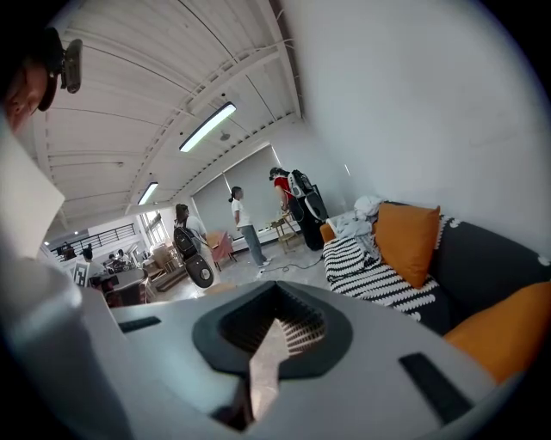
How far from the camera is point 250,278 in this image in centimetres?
198.4

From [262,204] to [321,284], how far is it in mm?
2612

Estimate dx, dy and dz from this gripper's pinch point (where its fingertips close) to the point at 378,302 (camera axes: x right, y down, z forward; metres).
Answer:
(0.465, 0.334, 0.327)

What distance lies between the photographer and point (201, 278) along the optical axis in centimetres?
161.9

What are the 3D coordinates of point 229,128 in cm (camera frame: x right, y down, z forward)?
(-100.0, -189.2, 238.2)

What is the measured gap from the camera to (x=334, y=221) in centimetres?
134.1

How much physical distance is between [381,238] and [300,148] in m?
2.810

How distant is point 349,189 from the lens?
205.4 cm

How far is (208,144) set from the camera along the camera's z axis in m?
2.574

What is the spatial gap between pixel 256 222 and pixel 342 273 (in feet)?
10.013

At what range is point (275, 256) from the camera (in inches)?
98.50

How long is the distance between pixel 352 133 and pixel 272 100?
1912 millimetres

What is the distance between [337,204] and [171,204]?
5.426m

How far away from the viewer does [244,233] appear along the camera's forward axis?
2203mm

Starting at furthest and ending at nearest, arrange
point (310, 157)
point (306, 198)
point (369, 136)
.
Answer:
point (310, 157) → point (306, 198) → point (369, 136)

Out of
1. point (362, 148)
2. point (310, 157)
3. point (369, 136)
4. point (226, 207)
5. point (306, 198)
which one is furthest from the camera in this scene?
point (226, 207)

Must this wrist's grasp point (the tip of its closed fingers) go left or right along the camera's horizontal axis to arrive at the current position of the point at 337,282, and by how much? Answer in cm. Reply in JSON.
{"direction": "right", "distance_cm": 39.5}

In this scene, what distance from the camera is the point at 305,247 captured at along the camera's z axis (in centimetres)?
234.0

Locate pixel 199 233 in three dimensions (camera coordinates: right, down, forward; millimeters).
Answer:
(-1115, 235, 1724)

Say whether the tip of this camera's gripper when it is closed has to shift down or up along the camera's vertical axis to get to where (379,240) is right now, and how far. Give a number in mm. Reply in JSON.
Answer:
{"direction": "down", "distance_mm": 101}

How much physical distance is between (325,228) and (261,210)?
7.715 feet

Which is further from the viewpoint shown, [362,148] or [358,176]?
[358,176]

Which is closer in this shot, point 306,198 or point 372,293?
point 372,293

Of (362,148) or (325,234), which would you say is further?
(325,234)

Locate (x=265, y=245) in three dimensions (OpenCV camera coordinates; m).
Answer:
(-0.291, 0.761, 3.451)

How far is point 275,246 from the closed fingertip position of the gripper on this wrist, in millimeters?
2999

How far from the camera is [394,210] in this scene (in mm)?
620
